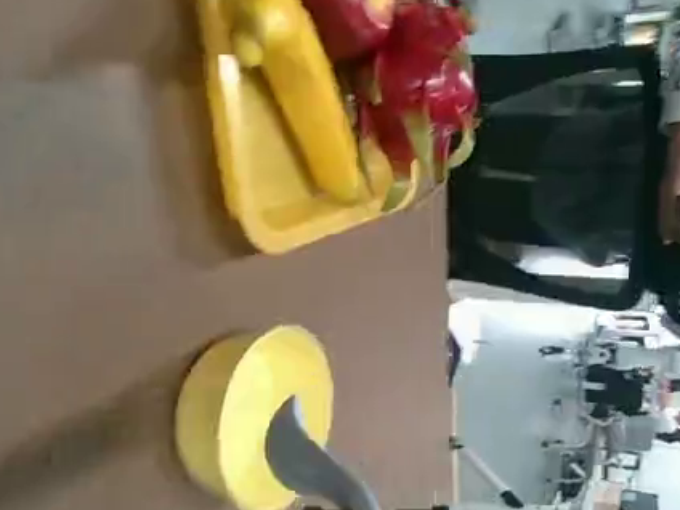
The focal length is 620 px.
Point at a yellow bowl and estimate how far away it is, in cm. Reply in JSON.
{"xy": [212, 432], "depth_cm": 34.3}
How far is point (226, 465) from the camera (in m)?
0.346
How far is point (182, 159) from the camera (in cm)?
35.8
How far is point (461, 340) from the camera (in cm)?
270.3
